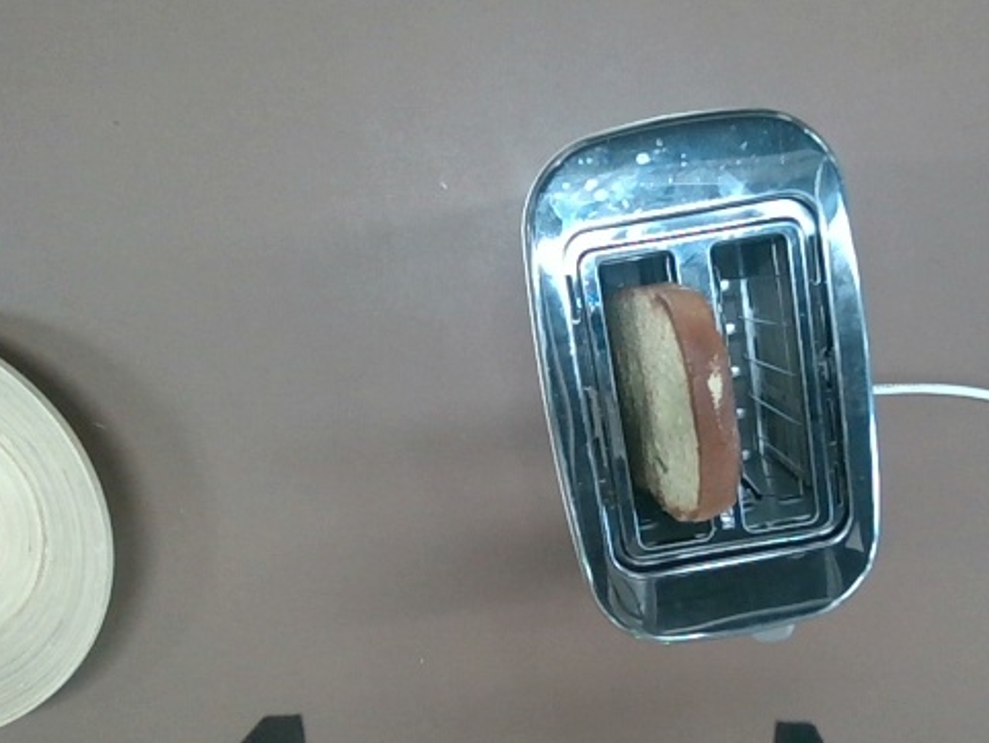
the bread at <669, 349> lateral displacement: 4.1cm to the right
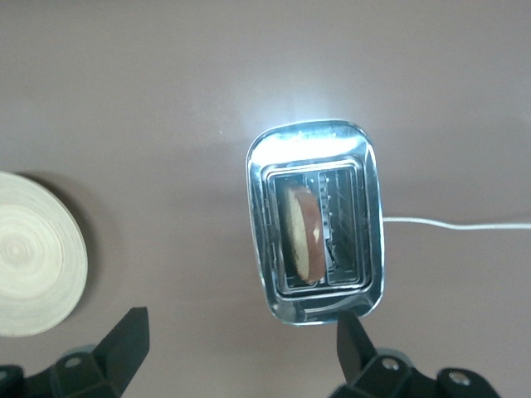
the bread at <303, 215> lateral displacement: 4.9cm to the right
